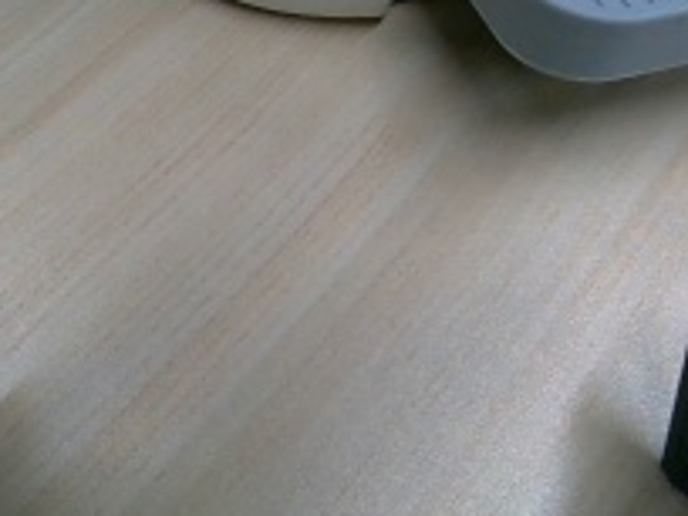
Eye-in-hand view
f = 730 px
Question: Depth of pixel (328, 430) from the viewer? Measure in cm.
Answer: 9.9 cm.

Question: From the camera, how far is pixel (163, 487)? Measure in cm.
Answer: 9.2 cm.

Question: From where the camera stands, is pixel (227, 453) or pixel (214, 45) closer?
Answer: Pixel (227, 453).

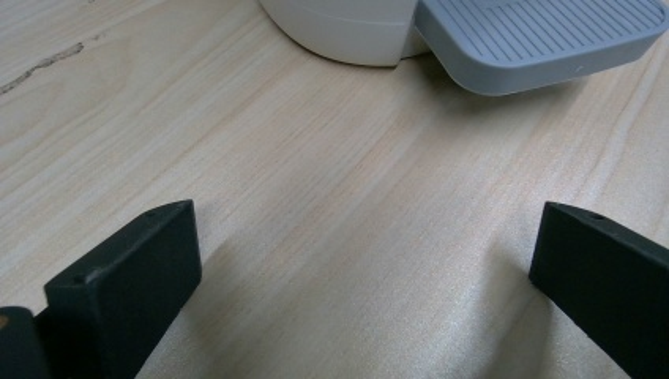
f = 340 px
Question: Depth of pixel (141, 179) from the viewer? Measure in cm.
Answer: 11.1 cm.

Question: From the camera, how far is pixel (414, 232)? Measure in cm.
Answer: 10.3 cm.

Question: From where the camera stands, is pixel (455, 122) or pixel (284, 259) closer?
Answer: Pixel (284, 259).

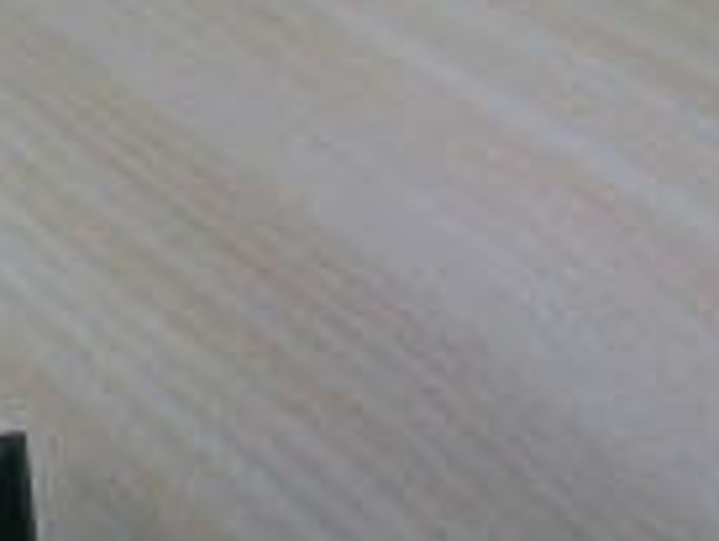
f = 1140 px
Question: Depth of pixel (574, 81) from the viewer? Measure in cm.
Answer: 12.9 cm.

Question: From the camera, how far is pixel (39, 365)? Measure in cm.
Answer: 11.4 cm.

